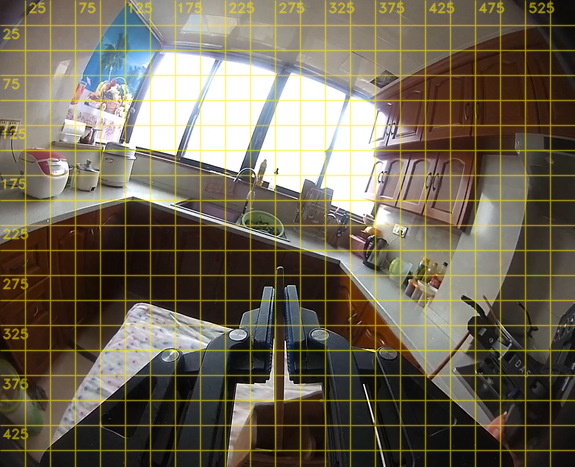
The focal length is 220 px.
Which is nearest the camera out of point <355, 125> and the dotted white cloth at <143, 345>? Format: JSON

{"estimate": "dotted white cloth at <143, 345>"}

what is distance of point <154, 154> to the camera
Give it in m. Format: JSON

{"estimate_m": 1.78}

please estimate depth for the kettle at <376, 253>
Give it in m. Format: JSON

{"estimate_m": 1.48}

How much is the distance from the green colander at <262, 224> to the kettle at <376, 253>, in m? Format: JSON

{"estimate_m": 0.85}

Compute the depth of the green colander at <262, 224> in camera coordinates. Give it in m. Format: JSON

{"estimate_m": 1.61}

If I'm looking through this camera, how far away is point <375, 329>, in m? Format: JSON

{"estimate_m": 0.85}

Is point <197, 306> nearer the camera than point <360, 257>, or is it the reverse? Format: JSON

{"estimate": "point <197, 306>"}

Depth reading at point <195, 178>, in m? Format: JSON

{"estimate_m": 1.75}

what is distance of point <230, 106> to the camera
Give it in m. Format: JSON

{"estimate_m": 1.81}

